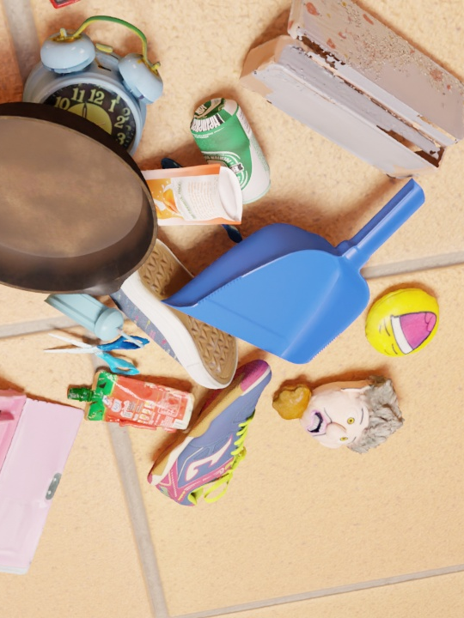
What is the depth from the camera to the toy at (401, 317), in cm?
94.7
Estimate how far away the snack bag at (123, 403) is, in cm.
97.7
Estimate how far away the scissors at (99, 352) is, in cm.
91.4
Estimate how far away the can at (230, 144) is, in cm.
77.1
